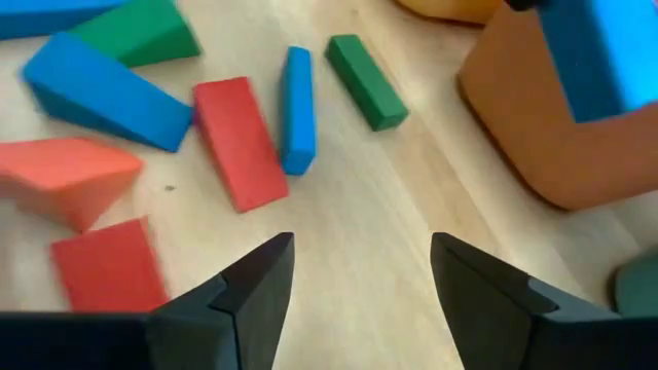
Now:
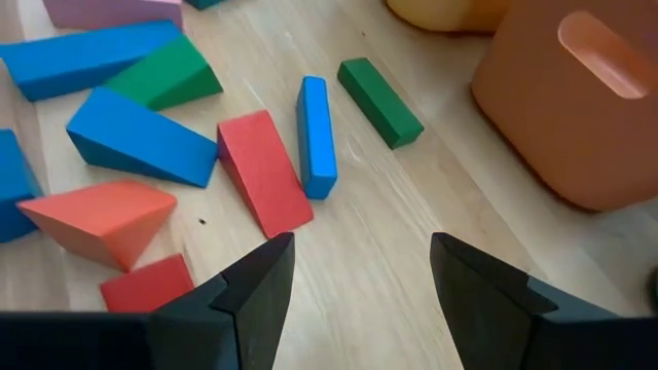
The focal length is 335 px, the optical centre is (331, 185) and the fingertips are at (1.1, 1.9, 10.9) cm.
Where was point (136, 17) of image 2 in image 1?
out of view
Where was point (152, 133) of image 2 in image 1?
[122, 90]
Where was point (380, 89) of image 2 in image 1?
[368, 68]
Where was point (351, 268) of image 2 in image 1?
[324, 248]
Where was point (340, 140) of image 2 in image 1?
[322, 116]
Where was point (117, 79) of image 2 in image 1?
[85, 27]
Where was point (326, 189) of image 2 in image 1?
[304, 166]
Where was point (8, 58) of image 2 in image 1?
out of view
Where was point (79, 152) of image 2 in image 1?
[37, 101]
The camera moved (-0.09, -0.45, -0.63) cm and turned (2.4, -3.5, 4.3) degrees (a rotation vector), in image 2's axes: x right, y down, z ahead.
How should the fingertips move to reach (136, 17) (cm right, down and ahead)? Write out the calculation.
In image 1: out of view, so can't triangulate
Depth ≈ 20.8 cm
Right of the camera ≈ -12.3 cm
Down from the camera ≈ -10.5 cm
Offset = (right, down, depth) - fingertips = (-12.3, -10.5, 20.8) - (1.1, 1.9, 10.9) = (-13.4, -12.4, 9.9) cm
Would the fingertips close on that exact spot? no
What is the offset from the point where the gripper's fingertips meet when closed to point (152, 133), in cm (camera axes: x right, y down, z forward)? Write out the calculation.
In image 1: (122, 90)
Lens distortion: small
Without the rotation = (122, 90) rotated by (-2.4, 3.5, -4.3) degrees = (146, 122)
Shift in y = 122 - 133 = -11 px
Pixels from centre = 122 - 185 = -63 px
Depth = (focal length · move down - pixels from centre · move ahead) / shift = (335 · (-0.45) - (-63) · (-0.63)) / (-11) = (-150.75 - 39.69) / (-11) = -190.44 / (-11) = 17.3 cm
Right of the camera = (x - centre x) · depth / focal length = (152 - 331) · 17.3 / 335 = -9.2 cm
Down from the camera = (y - centre y) · depth / focal length = (133 - 185) · 17.3 / 335 = -2.7 cm
Offset = (right, down, depth) - fingertips = (-9.2, -2.7, 17.3) - (1.1, 1.9, 10.9) = (-10.3, -4.6, 6.4) cm
Would the fingertips close on that exact spot? no
